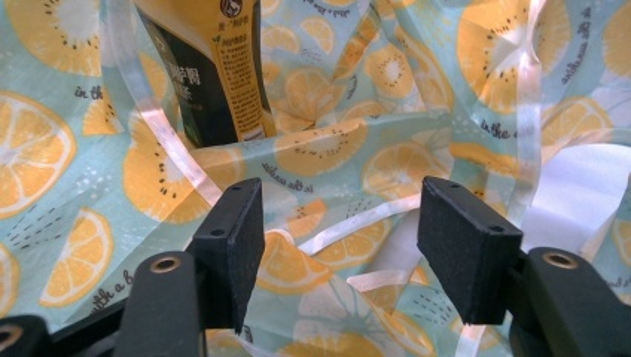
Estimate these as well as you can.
Checking: how far is the bottle at [207, 67] from pixel [407, 198]? Answer in a sentence. In the real scene, the bottle at [207, 67] and pixel [407, 198] are separated by 12.2 cm, point to point.
What's the z-distance of the pale ribbon handle at [350, 226] from the camera? Answer in a sentence. The picture puts the pale ribbon handle at [350, 226] at a depth of 16.0 cm.
